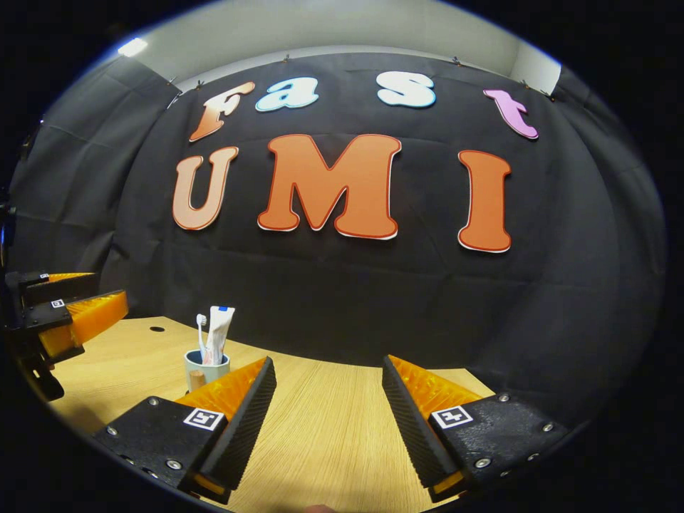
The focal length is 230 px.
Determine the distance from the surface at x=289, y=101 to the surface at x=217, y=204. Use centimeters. Close to 40.4 cm.
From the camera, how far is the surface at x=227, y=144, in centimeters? Looks like 53.3 cm.
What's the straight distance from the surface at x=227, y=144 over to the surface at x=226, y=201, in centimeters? Straight line: 21.3 cm.
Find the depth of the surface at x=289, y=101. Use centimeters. Approximately 50.8 cm.
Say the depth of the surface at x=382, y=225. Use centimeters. The surface at x=382, y=225 sits about 47.9 cm away.
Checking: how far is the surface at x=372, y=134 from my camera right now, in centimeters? 47.5 cm or so.
